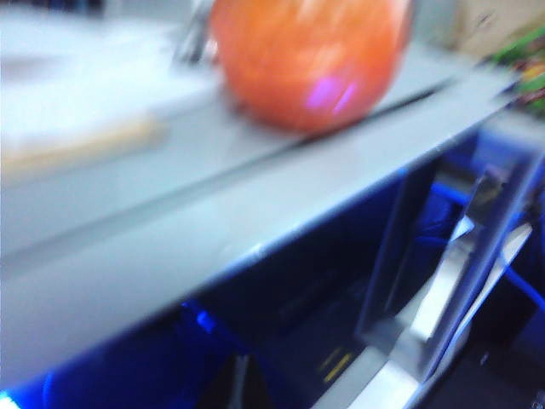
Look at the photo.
The spot at pixel (306, 126): more than 400 mm from the lens or not? Answer yes or no. -> No
What's the depth of the spot at pixel (294, 167) in this frame? Reply in plain English. -> About 145 mm from the camera.
How far into the scene is the spot at pixel (59, 343), counting from the camera? Reply in plain English. -> About 77 mm.
Which would the camera see as farther away: the spot at pixel (345, 53) or the spot at pixel (496, 100)? Reply in plain English. -> That would be the spot at pixel (496, 100).
What's the range from the camera to the spot at pixel (444, 76)? Reply in plain English. -> Around 281 mm.
